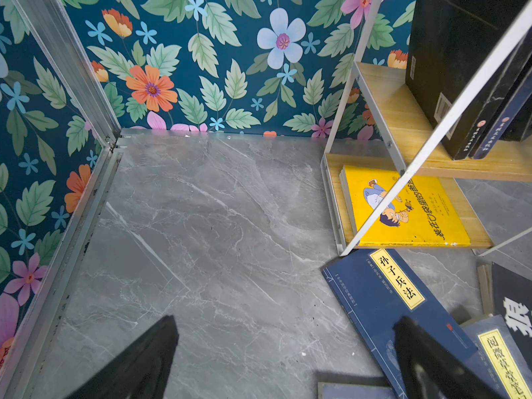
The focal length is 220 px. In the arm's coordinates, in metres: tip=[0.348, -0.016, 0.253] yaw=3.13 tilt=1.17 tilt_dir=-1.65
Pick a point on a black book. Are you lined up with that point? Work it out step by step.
Black book: pixel (443, 61)
Where the gripper would land if it went straight down: (259, 373)
Gap right in the picture: about 0.150 m
Gap up in the picture: about 0.220 m
Picture right, in the arm's axes = (cos(yaw), sin(yaw)) = (cos(3.13), sin(3.13)) = (-1.000, 0.012)
Picture up, in the arm's axes = (-sin(yaw), cos(yaw)) = (-0.012, -1.000)
Move = gap right * picture right + gap up * picture up = 0.150 * (-1.000, 0.012) + 0.220 * (-0.012, -1.000) = (-0.153, -0.218) m
Goal = tip + move = (0.348, -0.016) + (-0.153, -0.218) = (0.195, -0.234) m
Length of the move = sqrt((-0.153)^2 + (-0.218)^2) = 0.266 m
Lined up (within 0.02 m)? 0.266 >= 0.02, so no
